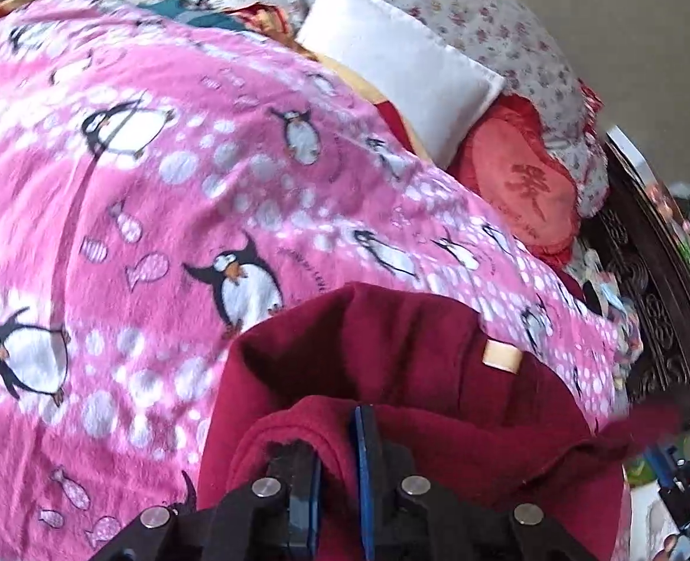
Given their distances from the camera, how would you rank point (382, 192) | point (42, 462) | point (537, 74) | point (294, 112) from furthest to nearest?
1. point (537, 74)
2. point (382, 192)
3. point (294, 112)
4. point (42, 462)

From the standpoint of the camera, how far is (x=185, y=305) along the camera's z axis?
0.15m

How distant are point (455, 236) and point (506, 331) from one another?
0.414ft

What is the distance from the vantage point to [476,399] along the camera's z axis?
230mm

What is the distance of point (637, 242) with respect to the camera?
0.91 m

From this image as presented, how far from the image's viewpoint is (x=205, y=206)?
17.5cm

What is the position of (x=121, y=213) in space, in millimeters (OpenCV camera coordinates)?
(-104, -34, 146)

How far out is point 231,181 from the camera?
0.19 m

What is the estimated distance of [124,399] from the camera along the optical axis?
14.4 cm

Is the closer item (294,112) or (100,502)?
(100,502)

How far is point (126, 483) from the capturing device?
13.2 centimetres

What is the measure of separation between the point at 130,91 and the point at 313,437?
22.1 cm

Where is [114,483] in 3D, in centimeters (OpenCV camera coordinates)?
(-11.1, 9.4, 12.8)

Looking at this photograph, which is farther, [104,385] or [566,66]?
[566,66]

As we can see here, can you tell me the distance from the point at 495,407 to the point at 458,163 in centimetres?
63.0

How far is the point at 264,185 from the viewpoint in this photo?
0.21 m

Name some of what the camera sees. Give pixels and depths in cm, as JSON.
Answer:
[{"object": "penguin blanket", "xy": [107, 187], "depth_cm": 14.5}, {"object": "dark red garment", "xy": [403, 347], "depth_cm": 19.5}]

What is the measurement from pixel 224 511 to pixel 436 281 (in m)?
0.22
